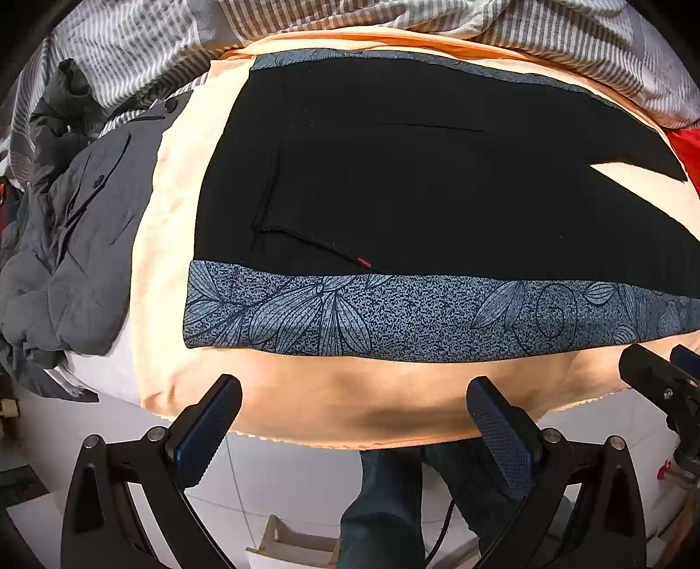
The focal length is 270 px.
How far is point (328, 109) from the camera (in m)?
0.210
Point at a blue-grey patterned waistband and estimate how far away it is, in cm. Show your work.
Location: (380, 317)
Endpoints: (439, 362), (444, 276)
Size in pixels = sqrt((444 - 439)^2 + (362 - 276)^2) = 86 px
Real size: about 5.9 cm
Distance from the camera = focal length * real size / size in pixels = 270 * 5.9 / 86 = 18.5 cm
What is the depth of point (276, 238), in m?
0.183
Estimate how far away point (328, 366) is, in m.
0.195
